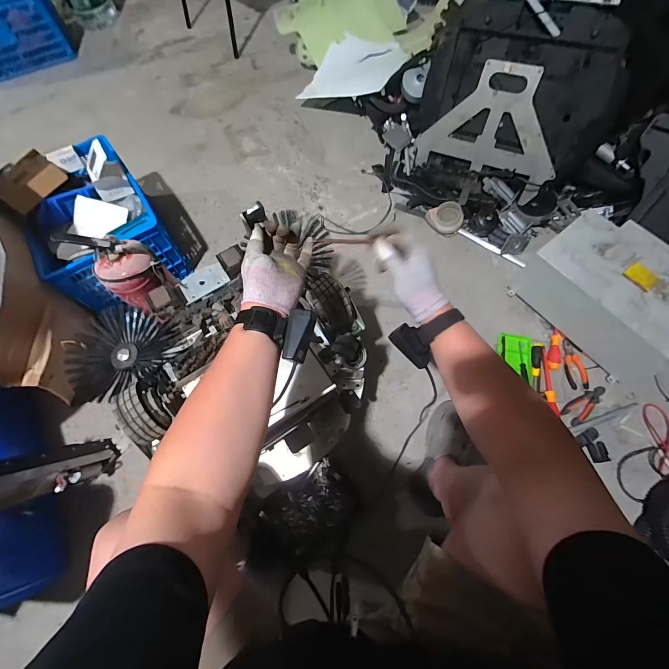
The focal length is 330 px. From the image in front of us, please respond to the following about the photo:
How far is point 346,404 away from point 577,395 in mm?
727

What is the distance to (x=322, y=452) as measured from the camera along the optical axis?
29.64 inches

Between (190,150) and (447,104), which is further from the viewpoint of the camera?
(190,150)

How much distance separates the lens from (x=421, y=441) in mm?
953

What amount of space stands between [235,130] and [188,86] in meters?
0.414

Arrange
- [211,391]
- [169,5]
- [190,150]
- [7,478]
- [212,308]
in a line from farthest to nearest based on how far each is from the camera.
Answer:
[169,5], [190,150], [7,478], [212,308], [211,391]

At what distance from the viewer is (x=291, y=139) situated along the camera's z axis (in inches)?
55.26

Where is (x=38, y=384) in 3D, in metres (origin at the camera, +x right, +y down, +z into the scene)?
(-0.737, 0.124, 0.816)

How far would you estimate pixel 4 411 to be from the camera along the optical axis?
89.1 cm

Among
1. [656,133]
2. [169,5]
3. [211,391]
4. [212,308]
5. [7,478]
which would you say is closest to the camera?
[211,391]

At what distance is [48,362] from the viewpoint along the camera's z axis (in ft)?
2.783

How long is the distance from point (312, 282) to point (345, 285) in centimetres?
43.4

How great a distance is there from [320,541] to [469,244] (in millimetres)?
1043

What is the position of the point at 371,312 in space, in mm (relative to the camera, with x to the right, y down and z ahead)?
(123, -75, 1090)

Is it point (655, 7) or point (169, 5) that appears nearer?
point (655, 7)

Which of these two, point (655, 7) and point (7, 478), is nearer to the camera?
point (655, 7)

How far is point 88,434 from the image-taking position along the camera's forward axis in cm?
101.6

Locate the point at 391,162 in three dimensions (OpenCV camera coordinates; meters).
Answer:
(0.226, -0.684, 1.306)

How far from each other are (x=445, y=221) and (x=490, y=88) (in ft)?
1.329

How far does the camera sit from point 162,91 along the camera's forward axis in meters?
1.597

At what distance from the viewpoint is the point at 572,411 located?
3.133 feet

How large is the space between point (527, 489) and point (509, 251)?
3.198 feet

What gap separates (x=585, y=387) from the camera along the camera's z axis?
984 mm
